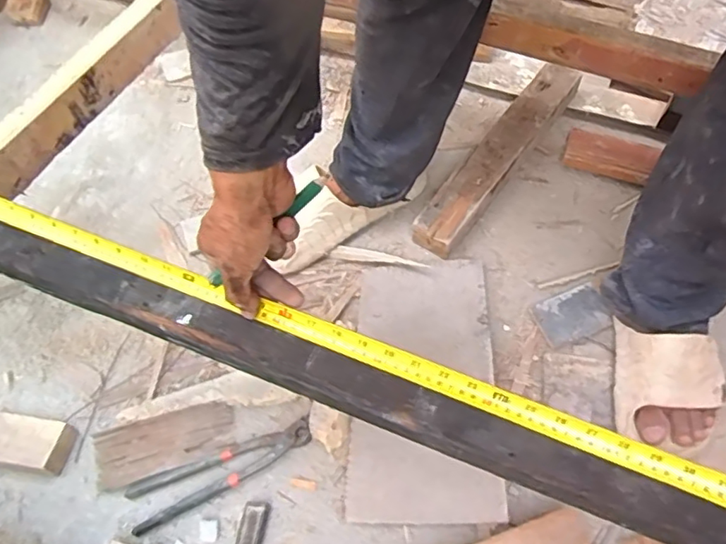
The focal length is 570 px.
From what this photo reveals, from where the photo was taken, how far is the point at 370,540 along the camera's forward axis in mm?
654

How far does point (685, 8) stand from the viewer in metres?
1.002

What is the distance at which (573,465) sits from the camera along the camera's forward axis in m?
0.431

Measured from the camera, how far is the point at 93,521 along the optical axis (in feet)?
2.308

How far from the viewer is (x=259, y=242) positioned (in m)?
0.455

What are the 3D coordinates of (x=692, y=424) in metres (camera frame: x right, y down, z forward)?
(0.397, 0.184, 0.650)

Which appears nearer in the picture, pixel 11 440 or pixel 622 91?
pixel 11 440

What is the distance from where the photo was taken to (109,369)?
31.65 inches

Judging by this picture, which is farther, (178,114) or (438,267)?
(178,114)

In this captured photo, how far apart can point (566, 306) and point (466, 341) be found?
0.164m

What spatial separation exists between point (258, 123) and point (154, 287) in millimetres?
229

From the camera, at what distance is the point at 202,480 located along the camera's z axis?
704 millimetres

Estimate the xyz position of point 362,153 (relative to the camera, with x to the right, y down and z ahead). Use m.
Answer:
(0.000, -0.166, 0.789)

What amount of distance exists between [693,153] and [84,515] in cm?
80.7

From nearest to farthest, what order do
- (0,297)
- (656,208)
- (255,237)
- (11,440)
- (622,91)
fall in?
(255,237) < (656,208) < (11,440) < (0,297) < (622,91)

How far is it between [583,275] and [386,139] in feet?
1.151

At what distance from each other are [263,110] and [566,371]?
54.0cm

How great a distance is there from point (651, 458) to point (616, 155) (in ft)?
1.969

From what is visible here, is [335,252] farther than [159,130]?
No

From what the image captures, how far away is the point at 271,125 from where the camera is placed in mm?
402

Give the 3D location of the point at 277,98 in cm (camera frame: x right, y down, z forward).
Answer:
(-5.7, -11.8, 39.0)

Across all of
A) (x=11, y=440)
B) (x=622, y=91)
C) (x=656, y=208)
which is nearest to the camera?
(x=656, y=208)

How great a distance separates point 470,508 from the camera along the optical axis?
0.653 metres
